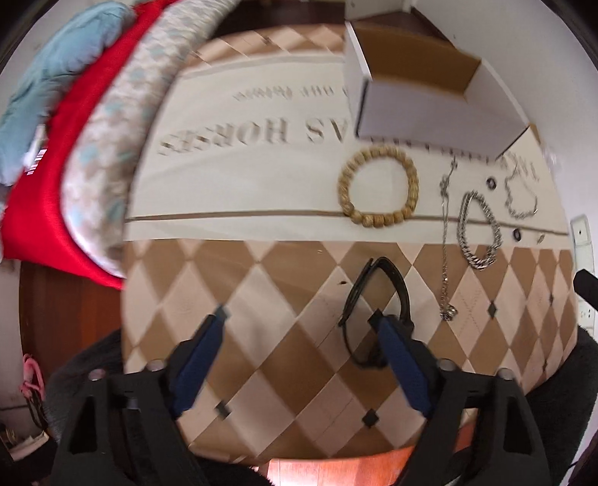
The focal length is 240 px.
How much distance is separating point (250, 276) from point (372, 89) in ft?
0.567

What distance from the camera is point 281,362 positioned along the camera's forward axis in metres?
0.160

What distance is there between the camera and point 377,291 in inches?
6.62

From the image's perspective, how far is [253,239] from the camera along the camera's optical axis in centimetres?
18.4

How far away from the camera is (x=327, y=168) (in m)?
0.196

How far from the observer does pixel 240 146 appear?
208 millimetres

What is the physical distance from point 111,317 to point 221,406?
2.705ft

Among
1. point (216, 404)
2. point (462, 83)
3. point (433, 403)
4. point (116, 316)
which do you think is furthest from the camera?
point (116, 316)

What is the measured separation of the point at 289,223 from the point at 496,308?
210 mm

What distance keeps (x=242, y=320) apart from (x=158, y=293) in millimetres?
83

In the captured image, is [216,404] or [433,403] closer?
[433,403]

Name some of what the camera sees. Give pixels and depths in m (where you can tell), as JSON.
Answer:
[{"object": "thick silver chain bracelet", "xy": [479, 230]}, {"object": "black wristband", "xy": [374, 299], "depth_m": 0.167}, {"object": "blue duvet", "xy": [50, 70]}, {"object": "cloth-covered table", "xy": [260, 283], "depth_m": 0.175}, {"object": "open white cardboard box", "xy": [431, 104], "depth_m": 0.145}, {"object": "thin silver necklace", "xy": [445, 245]}]

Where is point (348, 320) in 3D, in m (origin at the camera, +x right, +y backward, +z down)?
(0.036, -0.164, 0.057)

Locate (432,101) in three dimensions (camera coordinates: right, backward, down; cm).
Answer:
(10.7, -14.1, -11.6)

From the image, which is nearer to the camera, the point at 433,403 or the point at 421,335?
the point at 433,403

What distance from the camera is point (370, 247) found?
0.177m

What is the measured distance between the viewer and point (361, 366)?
155mm

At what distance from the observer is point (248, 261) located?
0.589 ft
